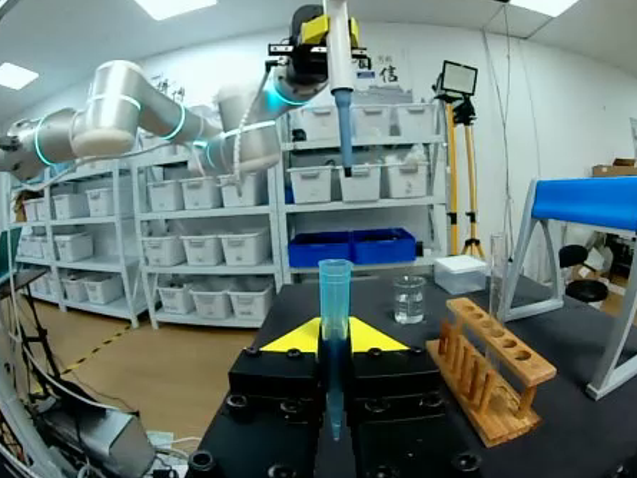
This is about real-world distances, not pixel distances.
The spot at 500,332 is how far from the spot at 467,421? 0.12 m
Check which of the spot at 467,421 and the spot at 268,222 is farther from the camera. The spot at 268,222
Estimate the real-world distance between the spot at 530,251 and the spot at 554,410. 2.82 m
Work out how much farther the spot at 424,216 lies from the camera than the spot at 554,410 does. 2.23 m
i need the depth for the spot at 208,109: 2.00 m
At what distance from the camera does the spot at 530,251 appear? 2.42 m
